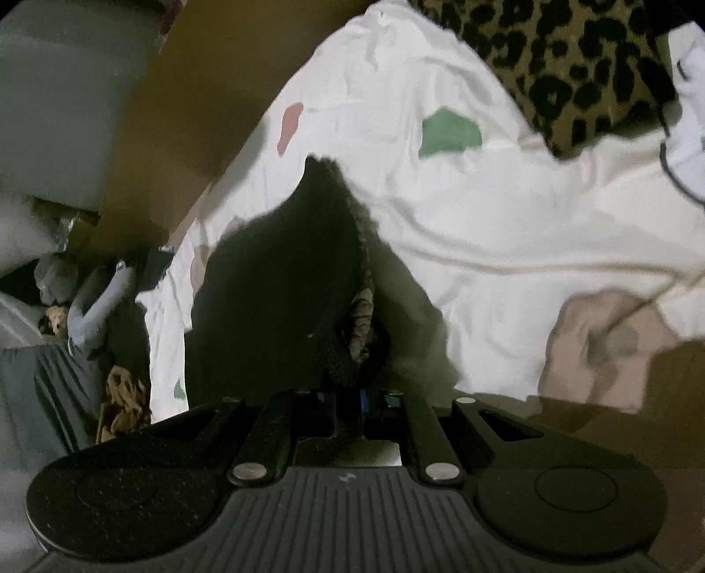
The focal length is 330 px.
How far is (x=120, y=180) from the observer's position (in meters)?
0.53

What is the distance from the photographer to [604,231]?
11.8 cm

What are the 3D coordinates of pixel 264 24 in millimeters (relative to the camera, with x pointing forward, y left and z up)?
(302, 110, 353)

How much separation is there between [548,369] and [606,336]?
0.03 m

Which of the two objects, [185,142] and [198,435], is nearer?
[198,435]

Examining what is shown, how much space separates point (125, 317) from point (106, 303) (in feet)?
0.25

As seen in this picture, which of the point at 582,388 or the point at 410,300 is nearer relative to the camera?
the point at 582,388

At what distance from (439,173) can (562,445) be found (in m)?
0.18

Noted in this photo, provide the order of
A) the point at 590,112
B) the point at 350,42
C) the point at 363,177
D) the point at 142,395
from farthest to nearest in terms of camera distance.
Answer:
the point at 142,395
the point at 350,42
the point at 363,177
the point at 590,112

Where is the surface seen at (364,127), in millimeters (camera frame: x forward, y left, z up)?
(257, -12, 148)

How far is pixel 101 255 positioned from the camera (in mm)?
716

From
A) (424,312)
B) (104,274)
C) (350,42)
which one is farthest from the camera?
(104,274)

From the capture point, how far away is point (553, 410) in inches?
5.00

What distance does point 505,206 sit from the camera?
159 millimetres

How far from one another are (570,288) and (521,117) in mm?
99

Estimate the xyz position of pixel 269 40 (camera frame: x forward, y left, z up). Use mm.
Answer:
(329, 109, 346)

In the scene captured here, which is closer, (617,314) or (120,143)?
(617,314)

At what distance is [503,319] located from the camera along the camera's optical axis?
0.15m

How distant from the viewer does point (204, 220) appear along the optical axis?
20.20 inches

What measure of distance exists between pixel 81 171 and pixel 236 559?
32.42 inches

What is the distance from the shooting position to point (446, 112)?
0.636ft

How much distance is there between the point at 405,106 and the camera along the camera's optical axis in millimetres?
222

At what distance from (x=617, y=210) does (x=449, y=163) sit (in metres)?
0.11
